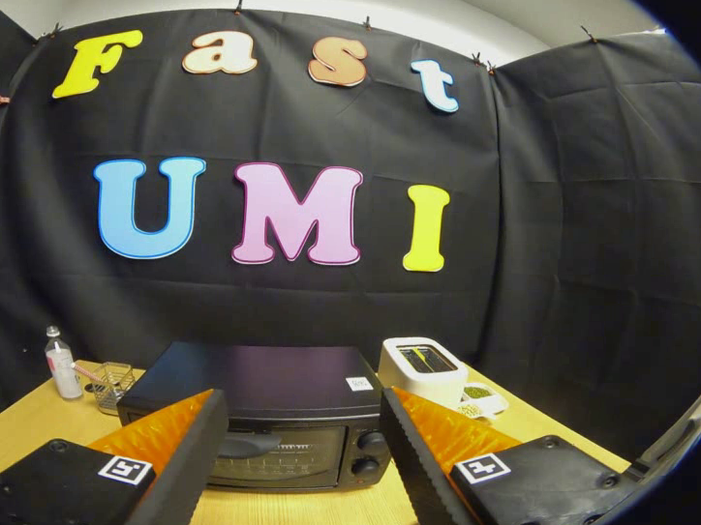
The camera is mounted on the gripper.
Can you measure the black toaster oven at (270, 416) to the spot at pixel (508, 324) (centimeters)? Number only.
102.4
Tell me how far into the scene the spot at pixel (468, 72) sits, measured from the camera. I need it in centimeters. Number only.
105.1
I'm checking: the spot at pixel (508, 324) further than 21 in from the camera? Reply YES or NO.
YES.
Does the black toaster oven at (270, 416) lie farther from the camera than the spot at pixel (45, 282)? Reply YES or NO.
NO.
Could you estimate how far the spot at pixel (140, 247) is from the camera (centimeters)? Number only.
69.4
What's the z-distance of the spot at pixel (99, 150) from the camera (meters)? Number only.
0.625
